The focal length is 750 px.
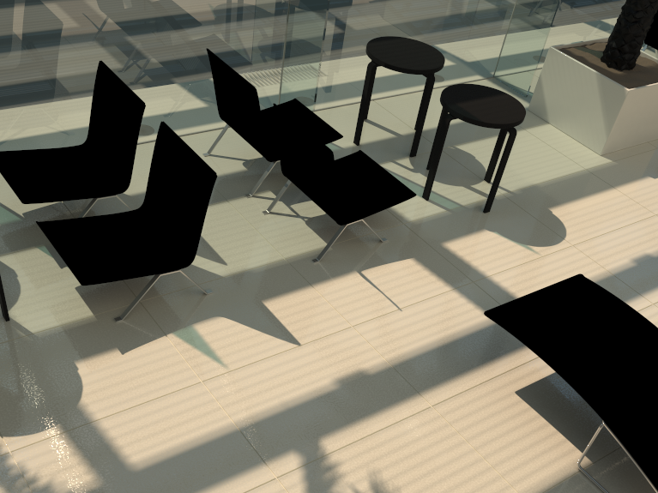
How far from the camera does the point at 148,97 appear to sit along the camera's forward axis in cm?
635

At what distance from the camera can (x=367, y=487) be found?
153 inches

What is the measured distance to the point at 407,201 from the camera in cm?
641

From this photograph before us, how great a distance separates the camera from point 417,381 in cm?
464

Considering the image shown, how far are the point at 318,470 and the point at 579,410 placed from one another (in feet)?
5.88

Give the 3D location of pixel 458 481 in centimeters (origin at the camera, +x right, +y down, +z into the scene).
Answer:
(73, 129, 402)

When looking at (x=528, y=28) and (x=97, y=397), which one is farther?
(x=528, y=28)

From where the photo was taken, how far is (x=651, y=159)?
7764 millimetres

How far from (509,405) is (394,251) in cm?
164

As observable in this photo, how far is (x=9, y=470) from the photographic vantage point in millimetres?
3651

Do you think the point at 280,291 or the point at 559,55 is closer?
the point at 280,291

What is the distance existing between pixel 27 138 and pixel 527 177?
4.24 m

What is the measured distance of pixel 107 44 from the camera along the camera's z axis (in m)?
5.93

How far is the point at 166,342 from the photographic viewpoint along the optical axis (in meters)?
4.60

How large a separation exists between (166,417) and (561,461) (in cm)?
231

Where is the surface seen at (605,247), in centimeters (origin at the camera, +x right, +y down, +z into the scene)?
(226, 2, 629)

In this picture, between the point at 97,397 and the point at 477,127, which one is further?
the point at 477,127

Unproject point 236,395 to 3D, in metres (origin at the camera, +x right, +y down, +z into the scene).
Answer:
(-0.54, 0.87, 4.31)

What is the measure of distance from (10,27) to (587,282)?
4.24 m

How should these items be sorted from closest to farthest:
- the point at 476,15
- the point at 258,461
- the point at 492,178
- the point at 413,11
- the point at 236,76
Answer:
the point at 258,461 → the point at 236,76 → the point at 492,178 → the point at 413,11 → the point at 476,15

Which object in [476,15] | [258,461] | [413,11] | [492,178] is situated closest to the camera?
[258,461]

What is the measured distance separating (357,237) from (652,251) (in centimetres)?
250

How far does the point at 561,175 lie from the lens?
720 cm
